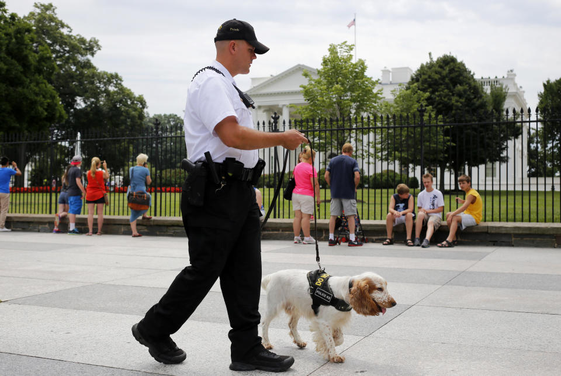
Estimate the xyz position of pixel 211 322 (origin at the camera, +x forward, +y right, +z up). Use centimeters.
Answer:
(417, -55, -107)

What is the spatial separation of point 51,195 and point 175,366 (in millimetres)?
11587

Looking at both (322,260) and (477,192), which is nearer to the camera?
(322,260)

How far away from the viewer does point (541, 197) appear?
27.8 meters

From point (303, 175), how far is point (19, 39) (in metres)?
28.5

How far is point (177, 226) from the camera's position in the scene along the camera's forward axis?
37.4ft

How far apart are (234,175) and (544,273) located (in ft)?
17.0

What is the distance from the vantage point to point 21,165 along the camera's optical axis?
46.0 ft

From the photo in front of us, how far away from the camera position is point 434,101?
31.8m

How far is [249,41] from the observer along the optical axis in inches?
117

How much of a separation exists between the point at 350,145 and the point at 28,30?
3029cm

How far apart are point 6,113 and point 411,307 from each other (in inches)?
1255

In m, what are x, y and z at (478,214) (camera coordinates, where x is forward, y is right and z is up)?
(9.38, 3.55, -0.48)

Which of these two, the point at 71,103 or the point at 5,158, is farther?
the point at 71,103

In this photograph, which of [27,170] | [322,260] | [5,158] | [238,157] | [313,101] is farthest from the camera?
[313,101]

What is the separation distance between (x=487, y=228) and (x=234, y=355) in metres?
7.51

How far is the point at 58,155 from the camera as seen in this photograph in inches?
563

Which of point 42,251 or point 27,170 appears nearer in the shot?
point 42,251

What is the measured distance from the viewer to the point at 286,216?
14117 mm

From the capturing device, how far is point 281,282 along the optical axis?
343cm

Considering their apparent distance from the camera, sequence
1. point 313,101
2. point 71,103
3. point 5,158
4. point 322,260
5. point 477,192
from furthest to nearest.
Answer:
point 71,103 → point 313,101 → point 5,158 → point 477,192 → point 322,260

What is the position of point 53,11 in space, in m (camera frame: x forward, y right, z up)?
(44.38, -19.27, 14.98)

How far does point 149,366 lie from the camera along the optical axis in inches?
121
